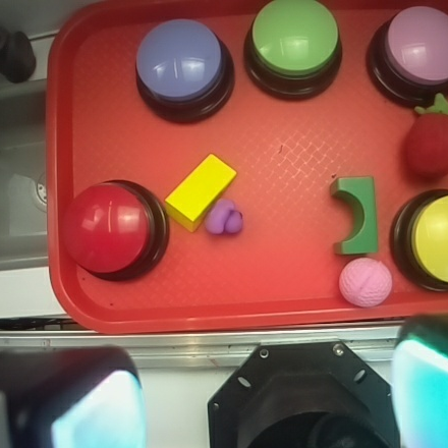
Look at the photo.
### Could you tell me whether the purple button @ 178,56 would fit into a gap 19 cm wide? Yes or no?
Yes.

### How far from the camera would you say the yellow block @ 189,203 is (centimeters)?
About 30.1 cm.

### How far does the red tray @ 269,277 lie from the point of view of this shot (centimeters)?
About 31.5 cm.

